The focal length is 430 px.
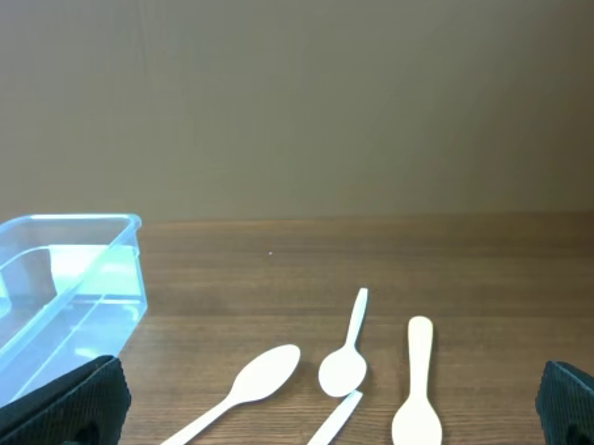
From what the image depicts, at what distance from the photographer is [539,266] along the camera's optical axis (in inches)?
18.75

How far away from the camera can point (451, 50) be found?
1.708 feet

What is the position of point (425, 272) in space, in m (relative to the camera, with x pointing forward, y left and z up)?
(0.479, -0.148, -0.058)

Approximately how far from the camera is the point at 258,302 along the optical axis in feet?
1.461

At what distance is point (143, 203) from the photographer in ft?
2.094

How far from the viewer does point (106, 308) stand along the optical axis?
41.8 cm

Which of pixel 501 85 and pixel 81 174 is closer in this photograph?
pixel 501 85

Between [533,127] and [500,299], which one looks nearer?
[500,299]

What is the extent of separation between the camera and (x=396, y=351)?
366 millimetres

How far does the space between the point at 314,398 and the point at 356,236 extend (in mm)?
280

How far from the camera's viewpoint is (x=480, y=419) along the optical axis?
296mm

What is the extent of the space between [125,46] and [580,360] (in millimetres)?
596

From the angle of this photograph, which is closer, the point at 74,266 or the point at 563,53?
the point at 74,266

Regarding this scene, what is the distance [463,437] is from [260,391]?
0.500 ft

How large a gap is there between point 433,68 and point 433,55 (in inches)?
0.62

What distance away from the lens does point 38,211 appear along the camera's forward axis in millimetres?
653

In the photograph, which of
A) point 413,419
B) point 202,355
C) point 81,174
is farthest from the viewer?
point 81,174

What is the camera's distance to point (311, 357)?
0.367 m

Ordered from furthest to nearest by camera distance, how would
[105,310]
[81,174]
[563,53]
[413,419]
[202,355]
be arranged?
[81,174]
[563,53]
[105,310]
[202,355]
[413,419]

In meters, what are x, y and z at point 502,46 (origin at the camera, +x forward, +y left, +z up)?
(0.515, -0.260, 0.223)

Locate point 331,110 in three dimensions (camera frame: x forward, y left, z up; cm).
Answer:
(56.3, -4.6, 14.8)

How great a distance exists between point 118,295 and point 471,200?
47.9 cm

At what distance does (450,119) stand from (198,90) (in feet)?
1.098
